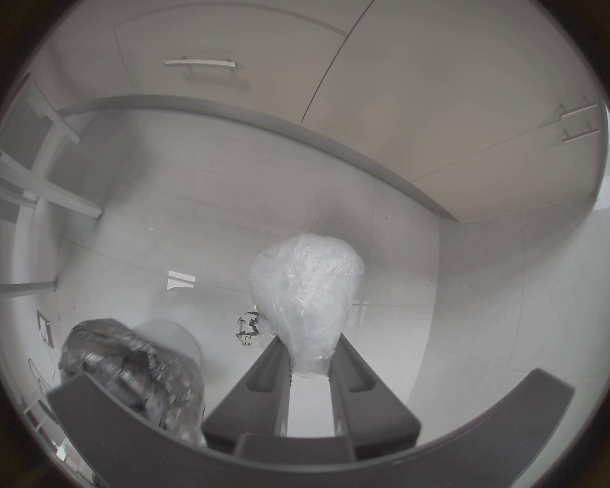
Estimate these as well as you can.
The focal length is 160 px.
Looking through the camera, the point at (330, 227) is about 46 centimetres away.
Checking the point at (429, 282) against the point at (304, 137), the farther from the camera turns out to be the point at (429, 282).
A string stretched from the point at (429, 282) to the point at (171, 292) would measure 93 centimetres.
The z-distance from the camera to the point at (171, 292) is 31 centimetres.
